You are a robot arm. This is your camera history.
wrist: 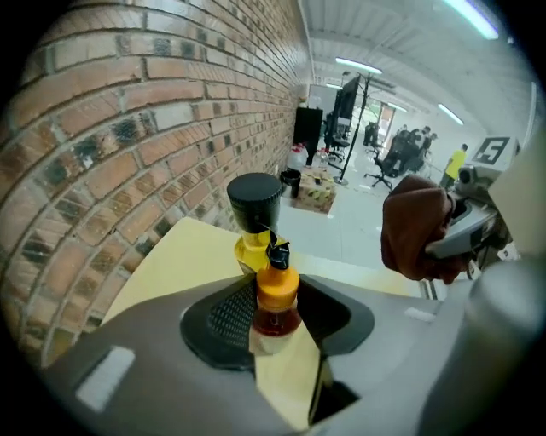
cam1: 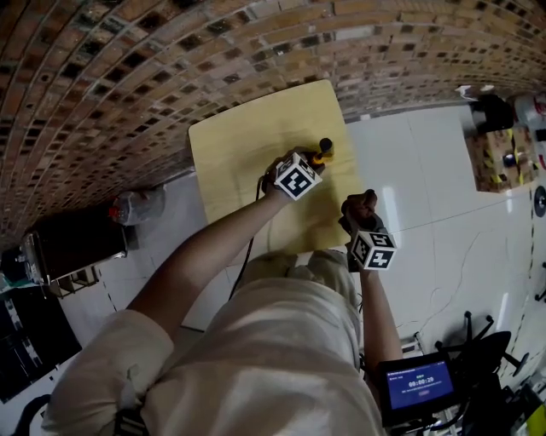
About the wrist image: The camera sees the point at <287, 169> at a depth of 1.6 m.
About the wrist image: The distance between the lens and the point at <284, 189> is 1.6 m.
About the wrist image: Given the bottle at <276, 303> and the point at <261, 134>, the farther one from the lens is the point at <261, 134>.
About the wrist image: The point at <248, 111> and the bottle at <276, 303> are 0.7 m apart.
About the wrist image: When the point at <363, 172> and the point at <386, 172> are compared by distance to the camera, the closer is the point at <386, 172>.
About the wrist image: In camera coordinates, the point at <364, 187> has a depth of 2.1 m.
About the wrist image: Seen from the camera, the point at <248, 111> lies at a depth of 0.5 m.
